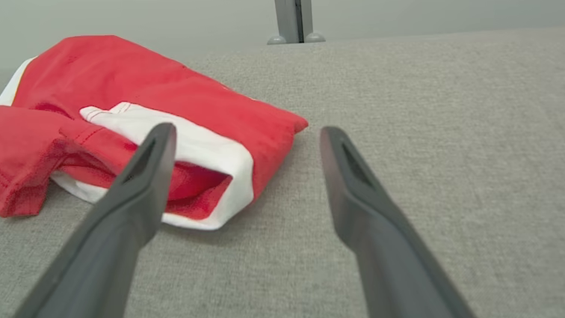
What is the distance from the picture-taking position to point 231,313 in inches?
6.54

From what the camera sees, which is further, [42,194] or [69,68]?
[69,68]

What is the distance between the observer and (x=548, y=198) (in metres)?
0.194

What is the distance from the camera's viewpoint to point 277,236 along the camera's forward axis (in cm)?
19.2

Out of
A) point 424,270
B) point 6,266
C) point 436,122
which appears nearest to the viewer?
point 424,270

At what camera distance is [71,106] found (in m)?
0.246

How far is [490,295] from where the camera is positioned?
16.3cm

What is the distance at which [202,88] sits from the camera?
24.2cm

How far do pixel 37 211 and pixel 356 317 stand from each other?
192 millimetres

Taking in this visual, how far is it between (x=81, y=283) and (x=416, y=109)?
24.0cm

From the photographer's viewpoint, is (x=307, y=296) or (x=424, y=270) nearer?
(x=424, y=270)

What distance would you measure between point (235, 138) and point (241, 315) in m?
0.084

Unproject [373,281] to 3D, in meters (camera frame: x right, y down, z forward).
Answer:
(0.017, 0.023, 0.075)

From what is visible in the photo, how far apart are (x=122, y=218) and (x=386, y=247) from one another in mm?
53

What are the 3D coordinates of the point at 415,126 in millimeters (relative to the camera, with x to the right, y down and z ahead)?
(86, -22, 244)

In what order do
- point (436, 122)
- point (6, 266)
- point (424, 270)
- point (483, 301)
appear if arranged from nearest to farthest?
point (424, 270) < point (483, 301) < point (6, 266) < point (436, 122)

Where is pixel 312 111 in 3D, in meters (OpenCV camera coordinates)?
(0.022, -0.036, 0.269)

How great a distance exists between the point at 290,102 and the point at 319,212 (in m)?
0.108

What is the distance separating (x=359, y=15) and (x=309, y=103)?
1.404 feet

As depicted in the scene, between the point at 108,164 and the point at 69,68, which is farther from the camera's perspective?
the point at 69,68

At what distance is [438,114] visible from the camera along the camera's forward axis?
0.251 meters

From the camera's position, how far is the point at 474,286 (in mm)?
166

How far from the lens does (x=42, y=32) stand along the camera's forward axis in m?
0.710
